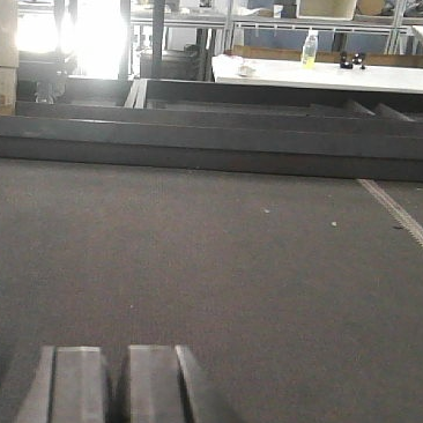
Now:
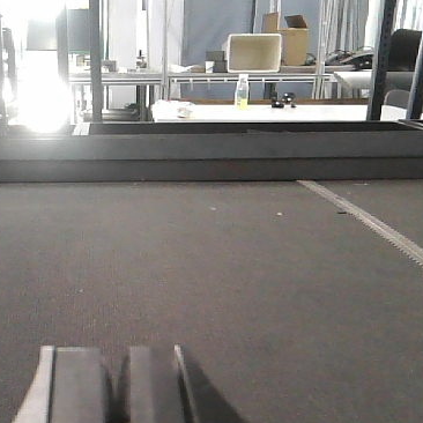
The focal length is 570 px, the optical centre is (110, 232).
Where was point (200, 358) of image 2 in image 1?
[241, 400]
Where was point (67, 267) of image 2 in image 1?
[119, 275]
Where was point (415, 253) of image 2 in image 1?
out of view
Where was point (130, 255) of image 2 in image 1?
[180, 266]
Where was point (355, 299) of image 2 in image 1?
[399, 341]
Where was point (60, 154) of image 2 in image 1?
[118, 137]
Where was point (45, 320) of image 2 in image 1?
[97, 339]
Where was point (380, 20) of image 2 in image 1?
out of view
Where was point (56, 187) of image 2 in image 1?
[111, 171]
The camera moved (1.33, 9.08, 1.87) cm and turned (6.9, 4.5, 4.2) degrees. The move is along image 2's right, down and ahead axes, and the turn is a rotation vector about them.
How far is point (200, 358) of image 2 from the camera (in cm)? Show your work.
In image 1: (241, 400)
Lens distortion: small
Corrected for the turn = (241, 400) rotated by (-6.9, -4.5, -4.2) degrees = (214, 465)
Parallax in y = 465 − 358 = 107 px
Pixels from centre = 465 − 232 = 233 px
Depth = (focal length × move down − pixels from centre × move ahead) / parallax = (570 × 9.08 − 233 × 1.87) / 107 = (5175.6 − 435.71) / 107 = 4739.89 / 107 = 44.3 cm
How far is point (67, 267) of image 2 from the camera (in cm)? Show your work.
In image 1: (119, 275)
Lens distortion: small
Corrected for the turn = (119, 275) rotated by (-6.9, -4.5, -4.2) degrees = (80, 346)
Parallax in y = 346 − 267 = 79 px
Pixels from centre = 346 − 232 = 114 px
Depth = (focal length × move down − pixels from centre × move ahead) / parallax = (570 × 9.08 − 114 × 1.87) / 79 = (5175.6 − 213.18) / 79 = 4962.42 / 79 = 62.8 cm
